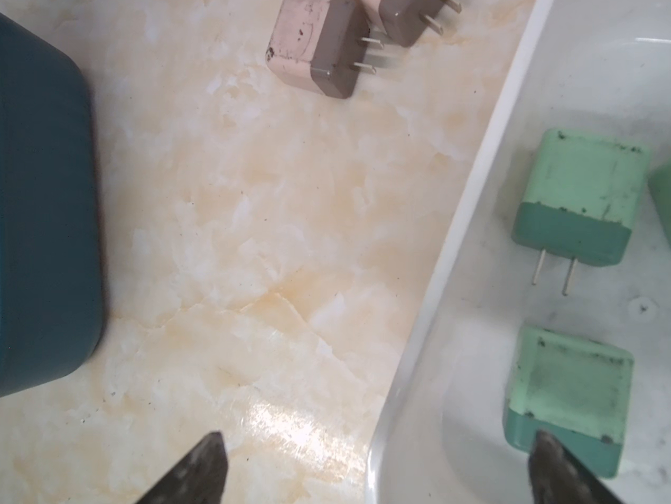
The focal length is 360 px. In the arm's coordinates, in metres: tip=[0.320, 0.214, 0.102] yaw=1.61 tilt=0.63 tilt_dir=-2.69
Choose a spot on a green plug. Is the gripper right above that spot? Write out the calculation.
Green plug: pixel (570, 382)
Where the gripper would land: (408, 427)
Gap right in the image ≈ 0.059 m
Gap up in the image ≈ 0.013 m
Image right, in the arm's axes = (cos(yaw), sin(yaw)) = (cos(1.61), sin(1.61)) = (-0.039, 0.999)
Image up, in the arm's axes = (-sin(yaw), cos(yaw)) = (-0.999, -0.039)
Move = gap right * image right + gap up * image up = 0.059 * (-0.039, 0.999) + 0.013 * (-0.999, -0.039) = (-0.015, 0.058) m
New position = tip + move = (0.320, 0.214) + (-0.015, 0.058) = (0.305, 0.272) m
Distance to move = sqrt((-0.015)^2 + 0.058^2) = 0.060 m
Lined up (within 0.02 m)? 0.060 >= 0.02, so no
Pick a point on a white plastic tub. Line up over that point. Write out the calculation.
White plastic tub: pixel (669, 42)
Where the gripper would land: (408, 427)
Gap right in the image ≈ 0.111 m
Gap up in the image ≈ 0.153 m
Image right, in the arm's axes = (cos(yaw), sin(yaw)) = (cos(1.61), sin(1.61)) = (-0.039, 0.999)
Image up, in the arm's axes = (-sin(yaw), cos(yaw)) = (-0.999, -0.039)
Move = gap right * image right + gap up * image up = 0.111 * (-0.039, 0.999) + 0.153 * (-0.999, -0.039) = (-0.157, 0.105) m
New position = tip + move = (0.320, 0.214) + (-0.157, 0.105) = (0.163, 0.319) m
Distance to move = sqrt((-0.157)^2 + 0.105^2) = 0.189 m
Lined up already (within 0.02 m)? 0.189 >= 0.02, so no
